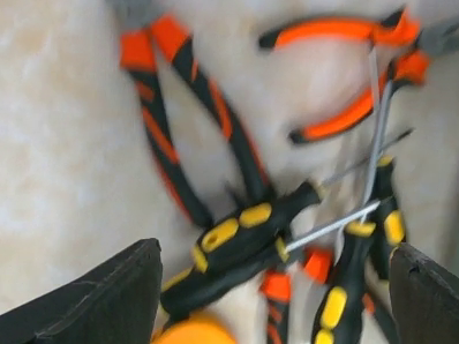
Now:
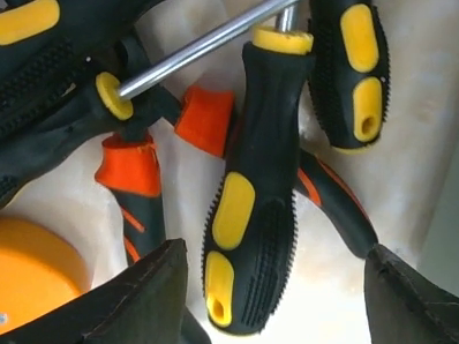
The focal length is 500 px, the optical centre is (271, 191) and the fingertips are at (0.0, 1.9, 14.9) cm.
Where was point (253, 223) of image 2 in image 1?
[344, 314]
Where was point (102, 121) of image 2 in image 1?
[275, 260]
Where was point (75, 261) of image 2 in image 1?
[236, 340]
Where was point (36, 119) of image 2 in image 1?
[249, 257]
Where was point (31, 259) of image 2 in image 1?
[221, 333]
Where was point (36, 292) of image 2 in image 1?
out of view
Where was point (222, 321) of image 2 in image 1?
out of view
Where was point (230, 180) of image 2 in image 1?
[333, 290]
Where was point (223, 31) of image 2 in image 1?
[333, 224]
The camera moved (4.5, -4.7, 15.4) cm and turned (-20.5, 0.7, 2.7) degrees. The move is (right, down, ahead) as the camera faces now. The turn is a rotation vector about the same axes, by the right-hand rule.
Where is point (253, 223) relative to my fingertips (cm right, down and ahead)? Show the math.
Same point in image 1: (344, 314)
Lens distortion: small
Corrected for the turn = (344, 314) rotated by (20.5, -0.7, -2.7) degrees = (338, 129)
Shift in y = 129 - 223 = -94 px
Pixels from centre = 129 - 191 = -62 px
Depth = (focal length * move down - pixels from centre * move ahead) / shift = (500 * (-4.7) - (-62) * 15.4) / (-94) = (-2350 - (-954.8)) / (-94) = -1395.2 / (-94) = 14.8 cm
Right of the camera = (x - centre x) * depth / focal length = (253 - 271) * 14.8 / 500 = -0.5 cm
Down from the camera = (y - centre y) * depth / focal length = (223 - 191) * 14.8 / 500 = 0.9 cm
Offset = (right, down, depth) - fingertips = (-0.5, 0.9, 14.8) - (0.0, 1.9, 14.9) = (-0.5, -1.0, -0.1) cm
Is that point where the fingertips would close? maybe
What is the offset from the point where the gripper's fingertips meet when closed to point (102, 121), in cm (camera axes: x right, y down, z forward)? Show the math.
Same point in image 1: (275, 260)
Lens distortion: small
Corrected for the turn = (275, 260) rotated by (20.5, -0.7, -2.7) degrees = (268, 79)
Shift in x = 268 - 102 = 166 px
Pixels from centre = 268 - 271 = -3 px
Depth = (focal length * move right - pixels from centre * move ahead) / shift = (500 * 4.5 - (-3) * 15.4) / 166 = (2250 - (-46.2)) / 166 = 2296.2 / 166 = 13.8 cm
Right of the camera = (x - centre x) * depth / focal length = (102 - 271) * 13.8 / 500 = -4.7 cm
Down from the camera = (y - centre y) * depth / focal length = (121 - 191) * 13.8 / 500 = -1.9 cm
Offset = (right, down, depth) - fingertips = (-4.7, -1.9, 13.8) - (0.0, 1.9, 14.9) = (-4.7, -3.8, -1.1) cm
Is that point where the fingertips would close? no
